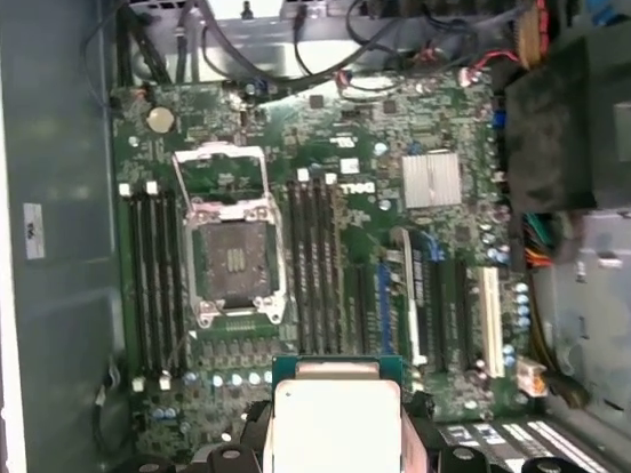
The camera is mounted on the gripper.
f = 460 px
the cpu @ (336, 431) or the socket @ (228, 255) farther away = The socket.
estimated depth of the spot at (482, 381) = 36.0 cm.
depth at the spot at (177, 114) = 35.7 cm.
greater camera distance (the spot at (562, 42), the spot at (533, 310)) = The spot at (533, 310).
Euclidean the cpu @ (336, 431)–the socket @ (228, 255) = 22.3 cm.
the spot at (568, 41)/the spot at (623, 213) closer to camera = The spot at (623, 213).
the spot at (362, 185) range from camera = 36.3 cm.
